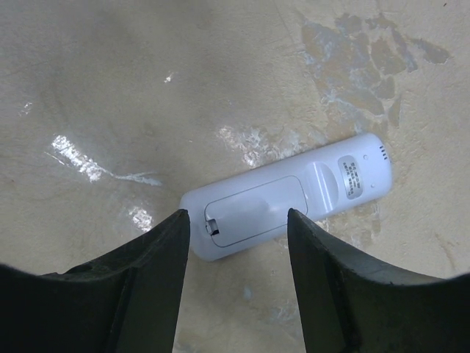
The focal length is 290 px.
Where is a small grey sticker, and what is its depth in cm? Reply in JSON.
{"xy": [348, 165], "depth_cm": 18.0}
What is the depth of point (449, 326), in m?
0.039
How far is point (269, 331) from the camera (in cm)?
20.0
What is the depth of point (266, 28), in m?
0.189
